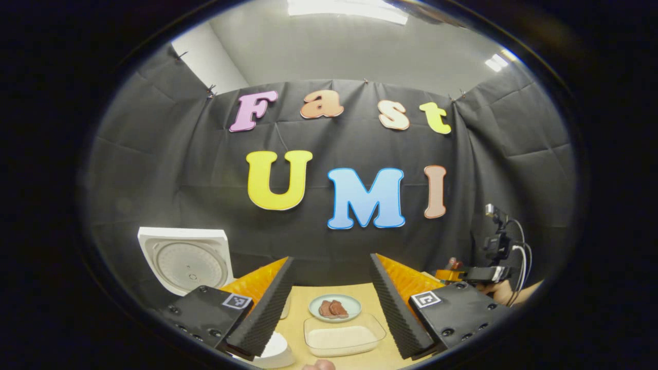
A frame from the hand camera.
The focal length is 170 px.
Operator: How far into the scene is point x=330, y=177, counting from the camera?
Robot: 0.774 meters, roughly.
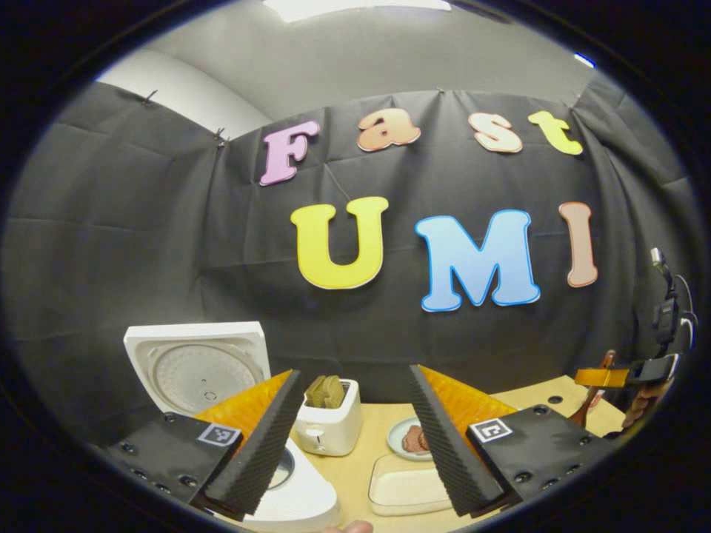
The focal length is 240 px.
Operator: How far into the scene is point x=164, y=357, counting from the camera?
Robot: 0.264 meters, roughly.
